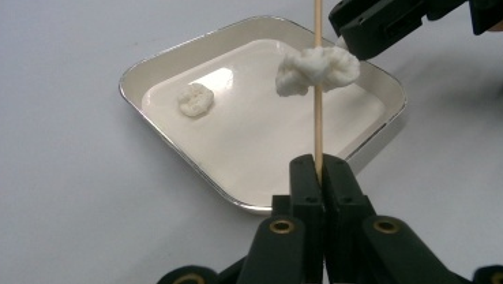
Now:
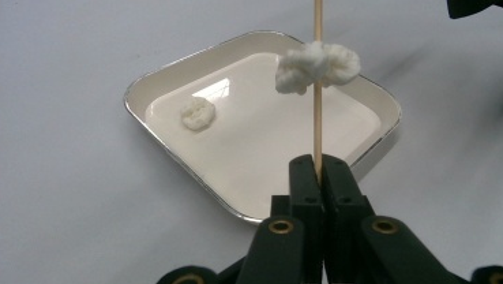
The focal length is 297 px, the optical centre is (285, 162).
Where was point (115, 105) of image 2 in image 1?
[111, 93]
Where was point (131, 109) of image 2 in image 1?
[127, 97]
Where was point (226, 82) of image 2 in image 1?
[226, 69]
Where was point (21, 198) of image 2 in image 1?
[14, 187]
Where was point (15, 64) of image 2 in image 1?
[9, 52]
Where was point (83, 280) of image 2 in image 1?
[78, 270]
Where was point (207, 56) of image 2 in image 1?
[206, 42]
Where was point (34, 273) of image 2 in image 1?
[28, 263]
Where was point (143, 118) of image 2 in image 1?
[140, 105]
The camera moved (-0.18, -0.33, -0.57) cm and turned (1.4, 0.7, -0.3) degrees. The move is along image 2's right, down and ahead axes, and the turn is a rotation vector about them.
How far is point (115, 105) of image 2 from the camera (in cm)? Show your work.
Same point in image 1: (111, 93)
Lens distortion: small
With the camera's turn undone = (111, 93) rotated by (-1.4, -0.7, 0.3) degrees = (107, 99)
Disparity in x = 107 - 115 = -8 px, too small to triangulate
Depth by eye ~ 21.2 cm
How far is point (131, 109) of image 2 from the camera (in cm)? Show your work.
Same point in image 1: (127, 97)
Lens distortion: small
With the camera's turn undone = (127, 97) rotated by (-1.4, -0.7, 0.3) degrees = (123, 103)
Disparity in x = 123 - 131 = -8 px, too small to triangulate
Depth by eye ~ 18.8 cm
